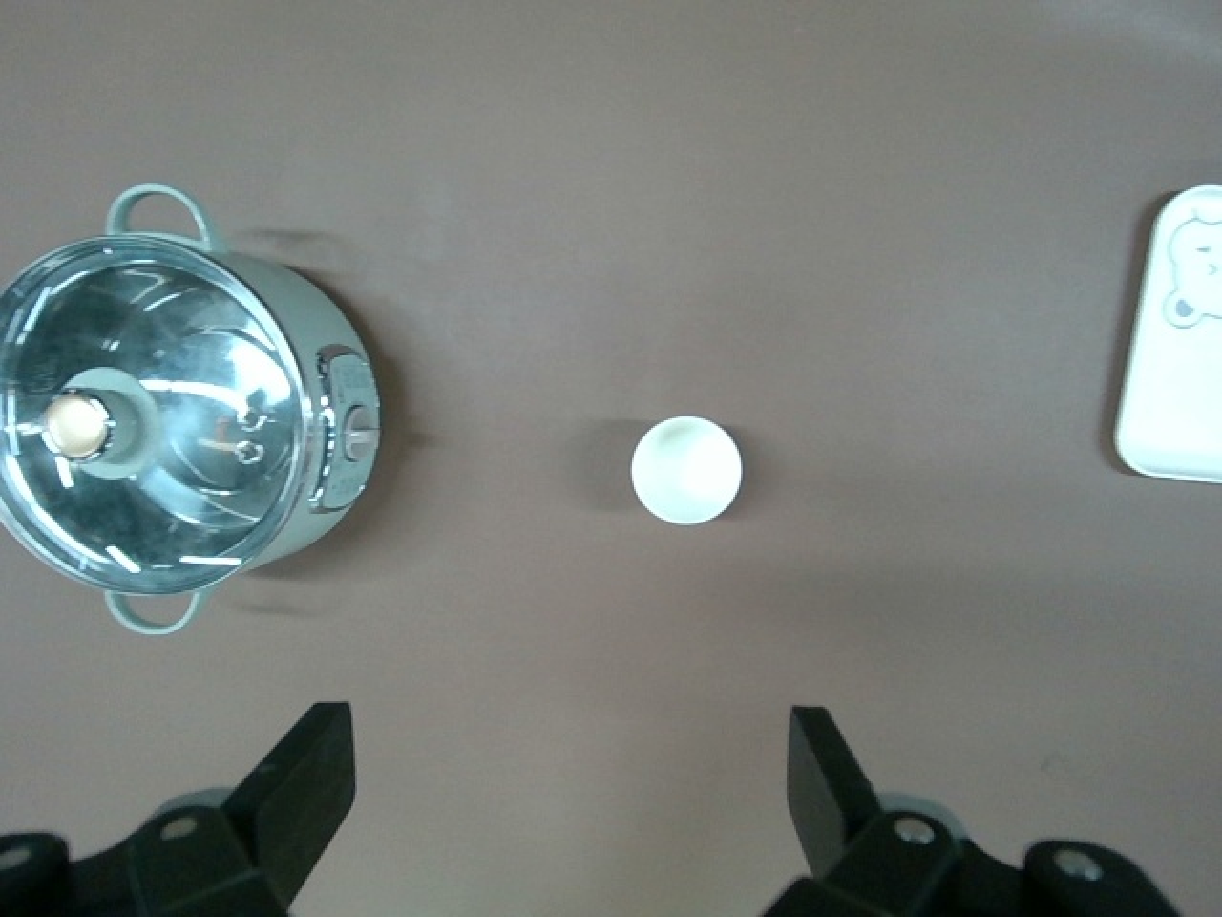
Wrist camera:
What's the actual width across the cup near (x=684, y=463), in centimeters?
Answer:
~7.8 cm.
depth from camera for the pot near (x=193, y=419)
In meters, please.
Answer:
~0.527 m.
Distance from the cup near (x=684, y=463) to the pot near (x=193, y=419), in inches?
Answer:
~14.0 in.
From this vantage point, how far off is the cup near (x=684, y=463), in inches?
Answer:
~21.4 in.
